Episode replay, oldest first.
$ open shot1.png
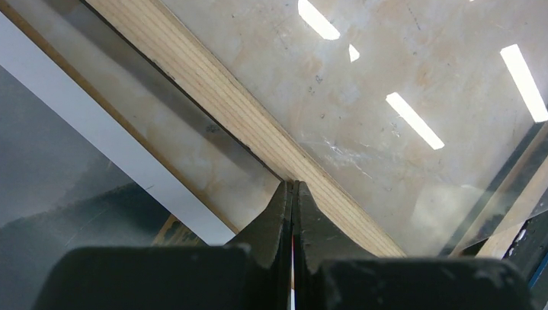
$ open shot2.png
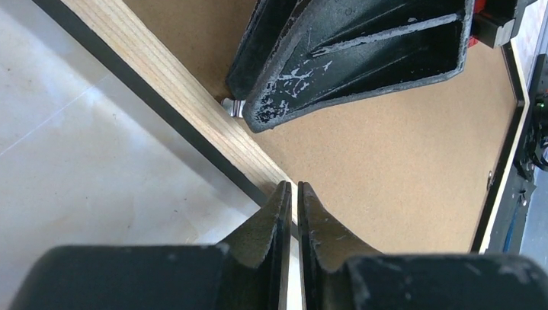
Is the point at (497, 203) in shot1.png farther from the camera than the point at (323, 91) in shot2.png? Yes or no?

yes

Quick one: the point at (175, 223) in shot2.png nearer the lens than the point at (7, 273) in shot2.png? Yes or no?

no

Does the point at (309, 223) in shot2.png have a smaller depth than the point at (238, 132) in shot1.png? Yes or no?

yes

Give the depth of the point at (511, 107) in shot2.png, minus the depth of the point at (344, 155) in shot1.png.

208 mm

